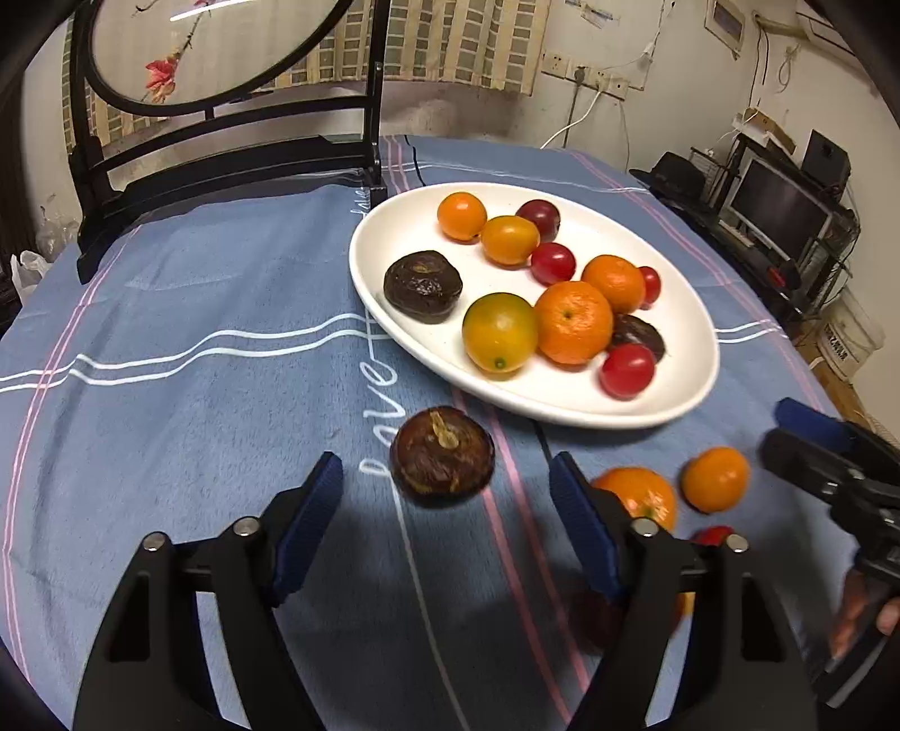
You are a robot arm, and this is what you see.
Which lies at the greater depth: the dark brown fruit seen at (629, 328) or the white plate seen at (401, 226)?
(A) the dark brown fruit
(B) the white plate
B
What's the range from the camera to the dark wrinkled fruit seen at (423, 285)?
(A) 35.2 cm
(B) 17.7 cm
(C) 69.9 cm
B
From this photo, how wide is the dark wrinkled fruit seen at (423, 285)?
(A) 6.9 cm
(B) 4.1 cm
B
